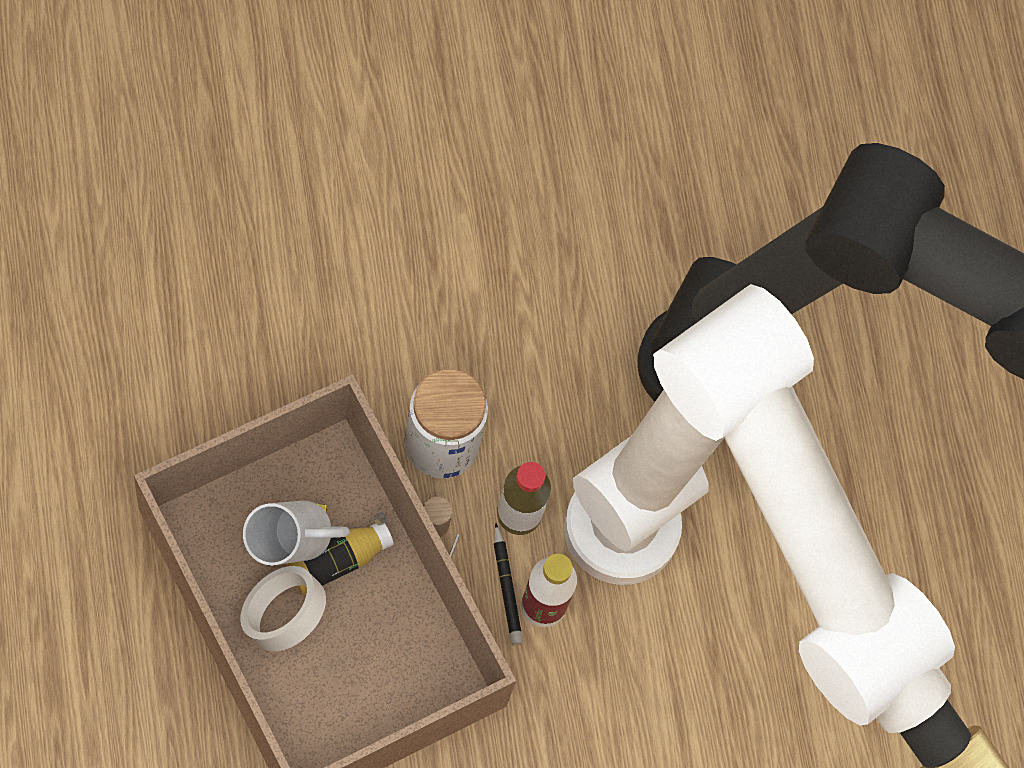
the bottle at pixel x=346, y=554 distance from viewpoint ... 3.0 m
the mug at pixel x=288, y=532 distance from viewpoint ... 2.9 m
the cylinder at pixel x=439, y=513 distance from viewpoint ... 3.0 m
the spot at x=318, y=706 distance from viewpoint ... 2.9 m
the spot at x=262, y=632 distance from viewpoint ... 2.9 m
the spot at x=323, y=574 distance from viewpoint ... 3.0 m
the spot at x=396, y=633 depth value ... 3.0 m
